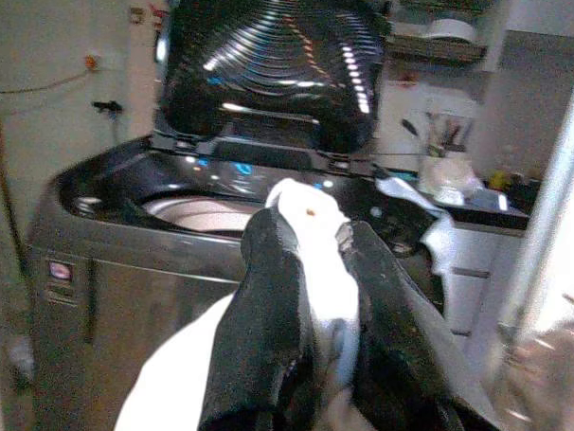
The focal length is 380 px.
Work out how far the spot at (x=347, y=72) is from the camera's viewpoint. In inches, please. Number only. 31.2
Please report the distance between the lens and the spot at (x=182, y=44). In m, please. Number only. 0.756
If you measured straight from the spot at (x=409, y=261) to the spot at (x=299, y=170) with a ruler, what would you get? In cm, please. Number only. 39.4
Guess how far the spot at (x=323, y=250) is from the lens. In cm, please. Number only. 8.1
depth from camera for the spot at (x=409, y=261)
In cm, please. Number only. 50.0
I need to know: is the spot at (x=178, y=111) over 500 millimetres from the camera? yes
